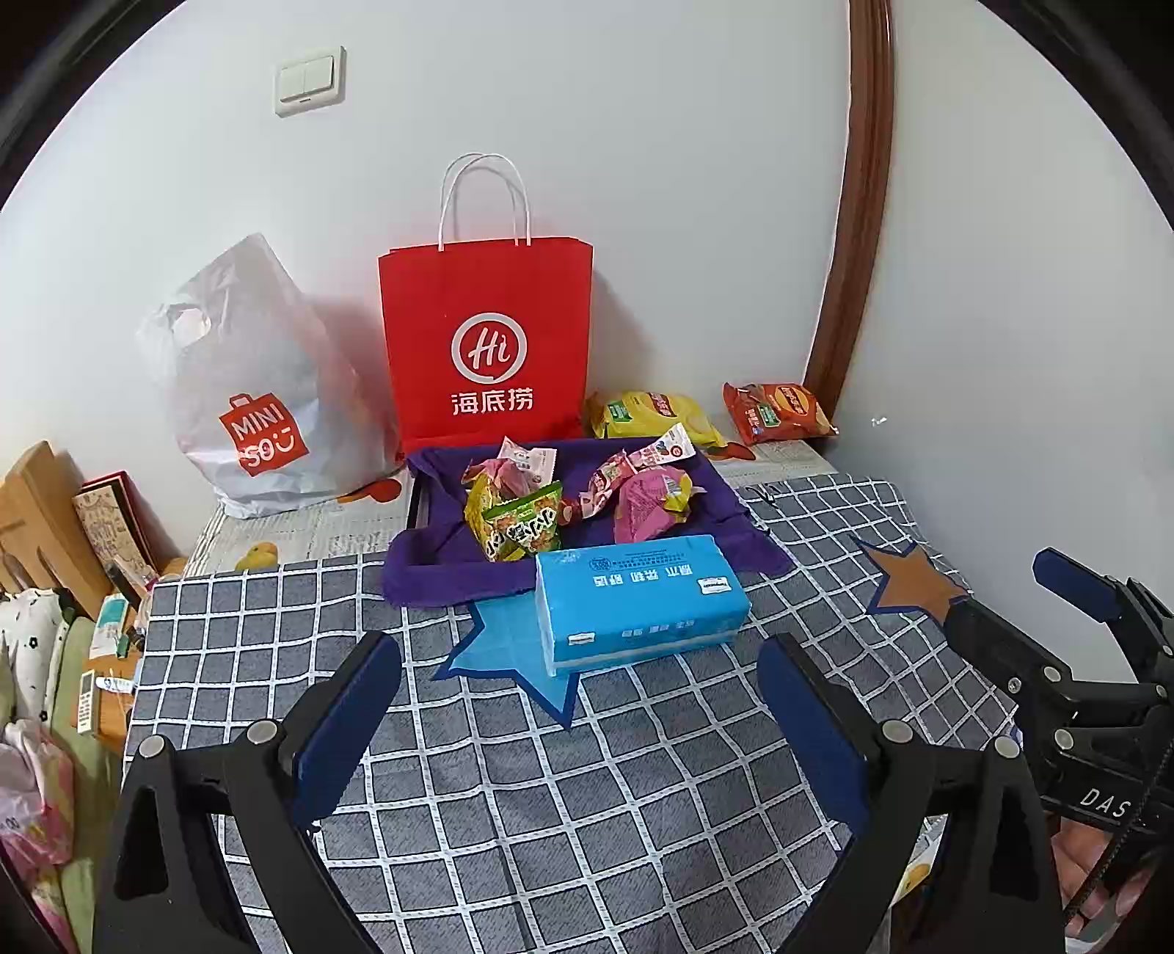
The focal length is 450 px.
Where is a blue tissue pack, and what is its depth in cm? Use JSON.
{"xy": [617, 604], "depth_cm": 32.1}
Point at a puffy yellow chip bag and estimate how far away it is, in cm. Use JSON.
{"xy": [633, 412], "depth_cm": 60.3}
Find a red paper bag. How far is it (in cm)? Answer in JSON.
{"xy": [486, 326], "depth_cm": 45.6}
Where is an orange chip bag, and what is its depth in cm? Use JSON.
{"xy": [768, 412], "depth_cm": 65.8}
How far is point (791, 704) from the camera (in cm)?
8.8
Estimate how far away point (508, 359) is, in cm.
48.7
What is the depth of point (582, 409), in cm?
54.5
